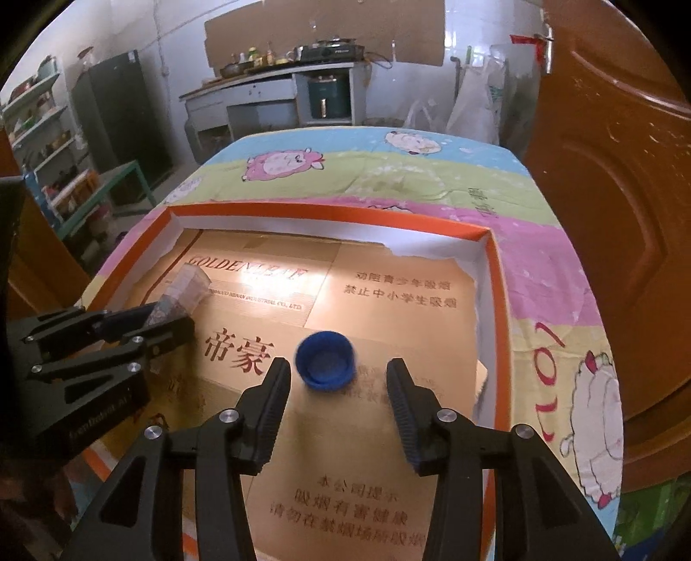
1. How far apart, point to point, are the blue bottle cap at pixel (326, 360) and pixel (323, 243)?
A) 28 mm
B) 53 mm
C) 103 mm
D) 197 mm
C
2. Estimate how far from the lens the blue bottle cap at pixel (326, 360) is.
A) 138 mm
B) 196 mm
A
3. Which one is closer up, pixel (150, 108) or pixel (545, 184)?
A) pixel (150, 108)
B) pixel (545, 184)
B
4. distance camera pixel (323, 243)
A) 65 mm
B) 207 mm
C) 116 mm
B
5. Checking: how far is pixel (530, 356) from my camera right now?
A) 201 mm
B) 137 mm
B
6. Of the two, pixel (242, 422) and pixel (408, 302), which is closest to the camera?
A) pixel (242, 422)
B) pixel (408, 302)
A
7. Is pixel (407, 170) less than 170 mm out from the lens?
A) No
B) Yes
A
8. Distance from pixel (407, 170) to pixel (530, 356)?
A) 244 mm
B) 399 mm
A
